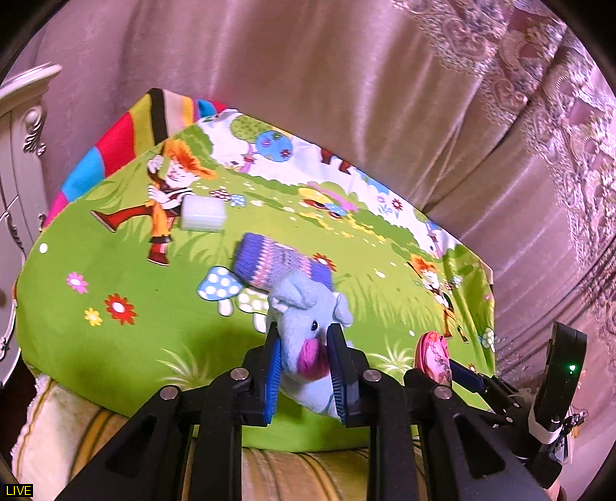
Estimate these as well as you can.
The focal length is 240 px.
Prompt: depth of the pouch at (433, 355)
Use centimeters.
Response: 17.2 cm

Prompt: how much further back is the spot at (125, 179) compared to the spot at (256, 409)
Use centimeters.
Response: 16.7 cm

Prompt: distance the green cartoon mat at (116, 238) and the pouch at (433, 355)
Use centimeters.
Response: 34.0 cm

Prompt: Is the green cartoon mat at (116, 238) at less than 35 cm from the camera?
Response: yes

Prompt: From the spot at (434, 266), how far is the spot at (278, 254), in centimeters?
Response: 50.3 cm

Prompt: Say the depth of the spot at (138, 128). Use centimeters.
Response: 22.5 cm

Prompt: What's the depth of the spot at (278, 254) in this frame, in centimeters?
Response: 29.1 cm

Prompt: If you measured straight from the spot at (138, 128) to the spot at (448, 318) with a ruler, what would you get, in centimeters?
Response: 66.9 cm

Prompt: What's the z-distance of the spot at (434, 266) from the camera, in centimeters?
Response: 59.7 cm

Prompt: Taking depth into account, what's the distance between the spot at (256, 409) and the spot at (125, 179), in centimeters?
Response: 31.7 cm

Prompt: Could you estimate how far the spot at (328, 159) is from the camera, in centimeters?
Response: 58.3 cm

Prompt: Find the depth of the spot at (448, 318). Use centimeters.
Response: 45.3 cm

